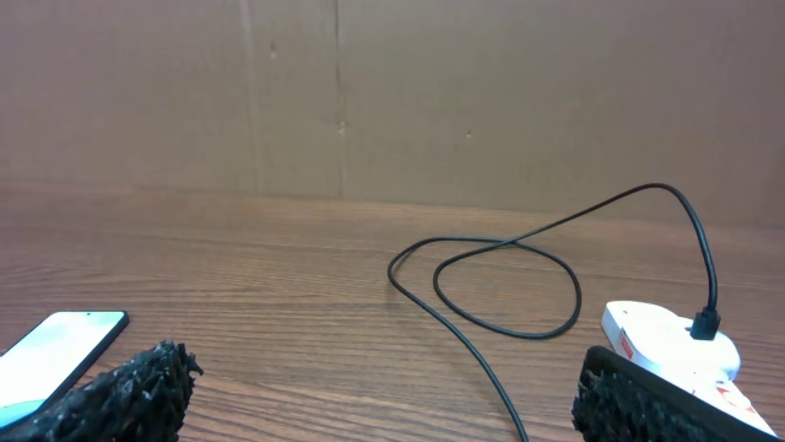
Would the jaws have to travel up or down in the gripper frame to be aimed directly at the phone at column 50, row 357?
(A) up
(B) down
(B)
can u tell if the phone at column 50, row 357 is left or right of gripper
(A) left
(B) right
(A)
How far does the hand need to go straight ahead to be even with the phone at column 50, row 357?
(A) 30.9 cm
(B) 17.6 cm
(B)
